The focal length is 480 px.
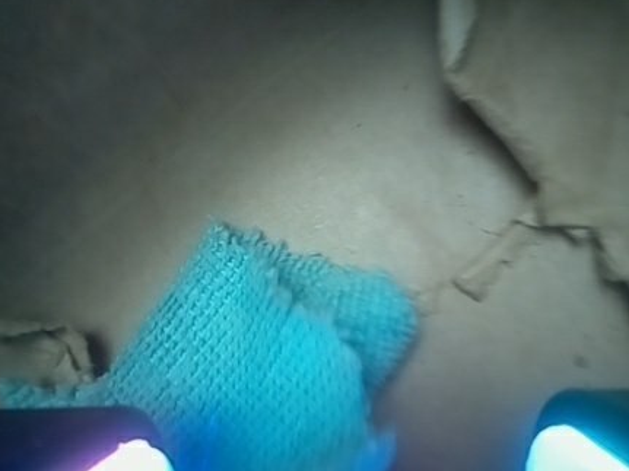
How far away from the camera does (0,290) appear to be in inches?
4.72

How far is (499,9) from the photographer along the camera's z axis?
0.116 meters

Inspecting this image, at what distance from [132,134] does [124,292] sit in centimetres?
4.0

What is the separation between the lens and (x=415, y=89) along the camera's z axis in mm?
123

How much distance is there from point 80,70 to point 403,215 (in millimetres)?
81

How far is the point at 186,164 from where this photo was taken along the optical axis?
12.4cm

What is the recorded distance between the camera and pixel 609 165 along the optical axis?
0.107m

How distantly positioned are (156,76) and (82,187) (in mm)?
33

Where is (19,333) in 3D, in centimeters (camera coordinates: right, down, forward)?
(-7.3, 2.4, 11.5)

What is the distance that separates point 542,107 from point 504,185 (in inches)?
0.77

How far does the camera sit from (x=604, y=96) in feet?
0.363

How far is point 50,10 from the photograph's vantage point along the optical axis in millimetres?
97

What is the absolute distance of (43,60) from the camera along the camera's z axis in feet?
0.338

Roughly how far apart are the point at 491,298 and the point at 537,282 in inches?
0.44

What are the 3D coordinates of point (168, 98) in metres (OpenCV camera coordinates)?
(-0.037, -0.035, 0.123)

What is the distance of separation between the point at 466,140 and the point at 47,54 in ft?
0.316

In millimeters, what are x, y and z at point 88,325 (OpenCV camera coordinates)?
(-55, 22, 116)

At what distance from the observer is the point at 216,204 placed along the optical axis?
0.395 ft
